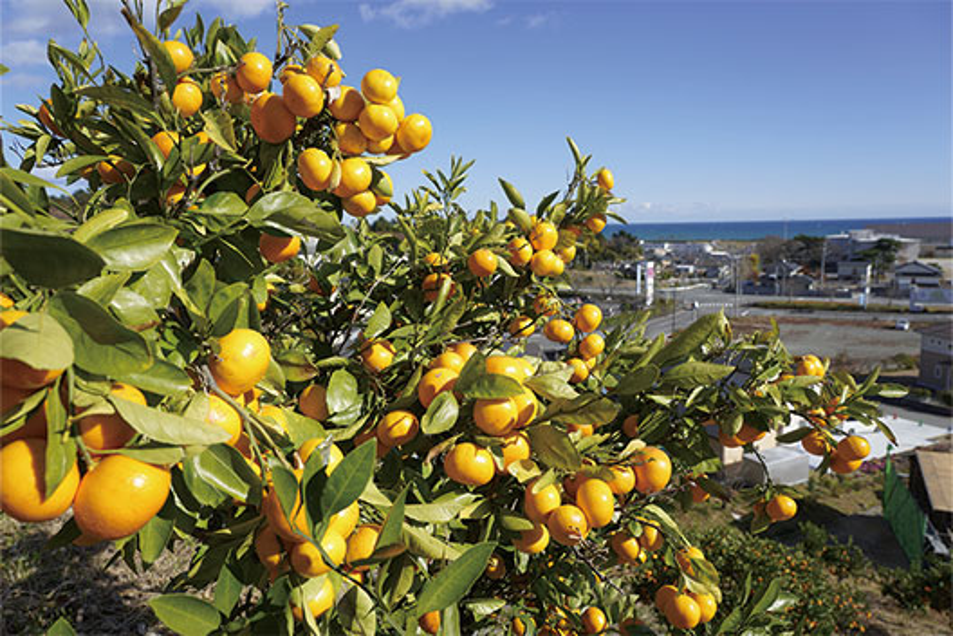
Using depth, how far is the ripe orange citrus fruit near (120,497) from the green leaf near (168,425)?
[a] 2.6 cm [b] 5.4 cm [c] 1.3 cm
b

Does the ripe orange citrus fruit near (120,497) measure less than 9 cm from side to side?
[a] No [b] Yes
b

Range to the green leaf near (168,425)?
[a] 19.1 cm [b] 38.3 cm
b

